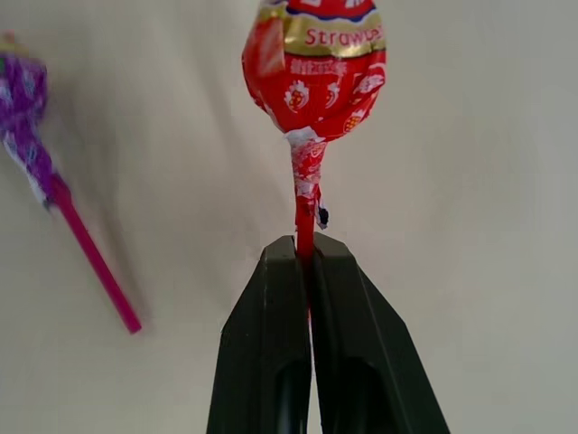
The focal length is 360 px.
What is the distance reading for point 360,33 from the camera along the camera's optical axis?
68 mm

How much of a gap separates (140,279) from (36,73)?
83mm

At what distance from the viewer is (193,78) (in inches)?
5.50

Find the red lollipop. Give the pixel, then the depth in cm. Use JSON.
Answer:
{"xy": [315, 63], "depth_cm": 6.8}

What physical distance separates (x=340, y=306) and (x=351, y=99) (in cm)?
4.1

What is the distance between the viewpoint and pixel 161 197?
141mm

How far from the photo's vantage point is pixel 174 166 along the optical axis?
0.141 metres

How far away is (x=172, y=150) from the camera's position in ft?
0.461

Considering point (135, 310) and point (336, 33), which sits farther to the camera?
point (135, 310)

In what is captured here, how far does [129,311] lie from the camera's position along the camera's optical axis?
0.458ft

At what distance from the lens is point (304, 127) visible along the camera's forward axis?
0.073 meters

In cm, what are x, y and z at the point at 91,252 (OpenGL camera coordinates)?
(-7.5, -1.4, -13.8)

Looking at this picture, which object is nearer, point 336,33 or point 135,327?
point 336,33

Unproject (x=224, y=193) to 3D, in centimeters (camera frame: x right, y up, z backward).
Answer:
(-2.4, 0.9, -14.0)

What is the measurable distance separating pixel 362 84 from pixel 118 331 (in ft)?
0.413

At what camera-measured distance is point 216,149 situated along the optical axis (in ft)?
0.461
